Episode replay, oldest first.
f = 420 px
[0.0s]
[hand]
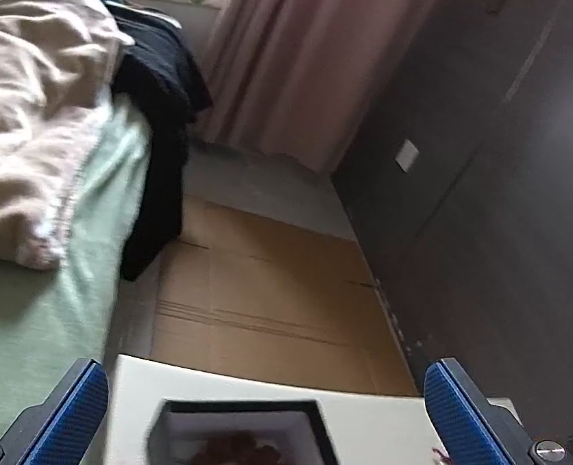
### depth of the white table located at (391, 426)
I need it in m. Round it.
0.3 meters

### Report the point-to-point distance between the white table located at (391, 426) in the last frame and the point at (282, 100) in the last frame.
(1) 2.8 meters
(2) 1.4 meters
2

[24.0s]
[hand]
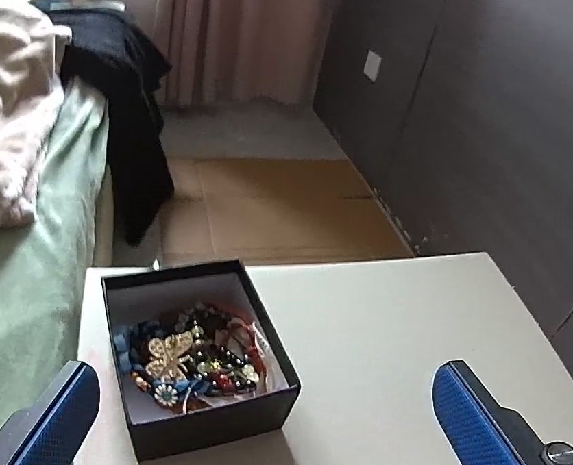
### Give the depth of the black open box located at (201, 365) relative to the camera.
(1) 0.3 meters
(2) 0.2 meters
1

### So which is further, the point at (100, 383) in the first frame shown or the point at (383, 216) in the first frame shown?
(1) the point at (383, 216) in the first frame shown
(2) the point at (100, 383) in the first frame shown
1

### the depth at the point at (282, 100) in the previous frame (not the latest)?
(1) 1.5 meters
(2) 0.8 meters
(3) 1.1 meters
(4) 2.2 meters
1

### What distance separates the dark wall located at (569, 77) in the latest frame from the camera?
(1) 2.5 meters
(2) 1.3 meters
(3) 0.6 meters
3

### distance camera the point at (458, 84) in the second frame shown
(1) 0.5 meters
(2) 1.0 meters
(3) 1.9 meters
2

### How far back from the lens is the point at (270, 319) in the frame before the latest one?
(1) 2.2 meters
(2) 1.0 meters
2

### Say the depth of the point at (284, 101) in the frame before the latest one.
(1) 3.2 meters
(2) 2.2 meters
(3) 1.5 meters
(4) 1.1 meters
3

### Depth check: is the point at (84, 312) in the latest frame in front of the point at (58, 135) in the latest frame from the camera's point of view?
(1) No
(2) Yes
2

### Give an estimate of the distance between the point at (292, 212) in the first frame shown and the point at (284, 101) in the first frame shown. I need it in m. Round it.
0.4 meters

